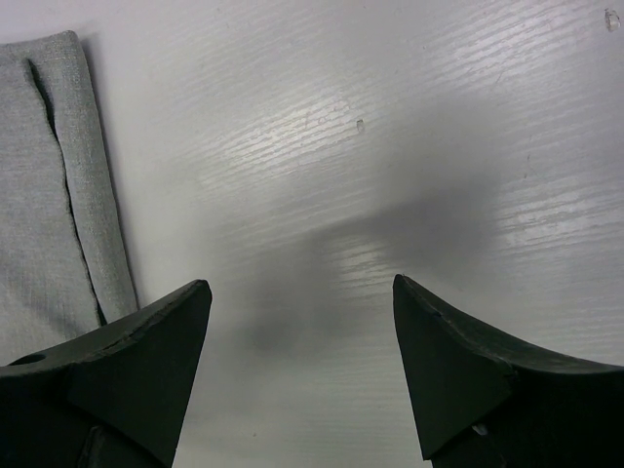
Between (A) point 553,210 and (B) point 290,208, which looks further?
(B) point 290,208

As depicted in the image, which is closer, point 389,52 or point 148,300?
point 389,52

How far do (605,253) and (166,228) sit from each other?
8.20 inches

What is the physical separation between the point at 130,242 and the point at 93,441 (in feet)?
0.570

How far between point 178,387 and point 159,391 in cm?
1.5

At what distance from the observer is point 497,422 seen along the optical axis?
65mm

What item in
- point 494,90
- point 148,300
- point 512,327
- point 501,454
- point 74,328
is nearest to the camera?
point 501,454

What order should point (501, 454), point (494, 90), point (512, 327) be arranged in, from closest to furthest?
1. point (501, 454)
2. point (494, 90)
3. point (512, 327)

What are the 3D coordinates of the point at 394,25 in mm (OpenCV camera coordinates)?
(31, -82, 149)

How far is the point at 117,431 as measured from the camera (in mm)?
80

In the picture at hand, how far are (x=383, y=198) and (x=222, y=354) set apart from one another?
0.136m

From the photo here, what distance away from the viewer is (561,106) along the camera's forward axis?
0.140 m

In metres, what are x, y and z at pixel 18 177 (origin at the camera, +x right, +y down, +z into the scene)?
(-0.185, -0.037, 0.239)

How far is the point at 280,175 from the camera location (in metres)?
0.184

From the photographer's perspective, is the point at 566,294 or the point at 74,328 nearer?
the point at 566,294

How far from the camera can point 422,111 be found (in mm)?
155

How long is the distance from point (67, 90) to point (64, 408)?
0.195 metres

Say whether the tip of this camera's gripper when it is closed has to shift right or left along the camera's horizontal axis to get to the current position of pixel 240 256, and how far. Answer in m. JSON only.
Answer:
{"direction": "left", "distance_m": 0.034}

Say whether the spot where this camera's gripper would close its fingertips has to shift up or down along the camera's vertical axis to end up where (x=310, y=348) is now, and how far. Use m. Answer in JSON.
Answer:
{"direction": "down", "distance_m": 0.041}

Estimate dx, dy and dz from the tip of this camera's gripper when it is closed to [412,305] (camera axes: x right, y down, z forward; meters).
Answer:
(0.036, 0.002, -0.029)

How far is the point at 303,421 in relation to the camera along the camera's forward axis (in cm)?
22.7

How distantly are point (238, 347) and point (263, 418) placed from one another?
51 millimetres

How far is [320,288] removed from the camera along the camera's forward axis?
195mm

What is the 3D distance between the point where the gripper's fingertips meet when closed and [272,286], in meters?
0.058

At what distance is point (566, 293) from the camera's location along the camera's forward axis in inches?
6.23

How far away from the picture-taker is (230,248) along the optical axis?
205mm

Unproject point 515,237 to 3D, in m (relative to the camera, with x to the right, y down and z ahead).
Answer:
(0.083, 0.000, 0.158)
